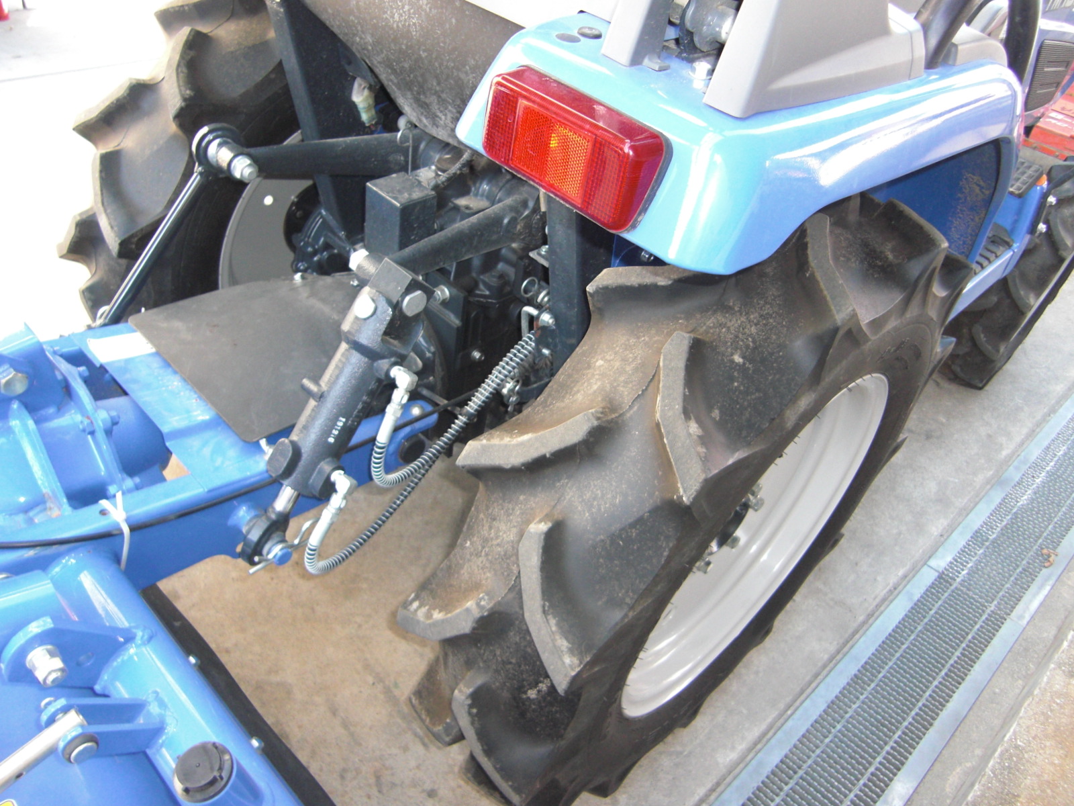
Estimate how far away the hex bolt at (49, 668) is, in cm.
65.0
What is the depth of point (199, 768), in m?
0.62
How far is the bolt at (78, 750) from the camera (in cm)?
61.3
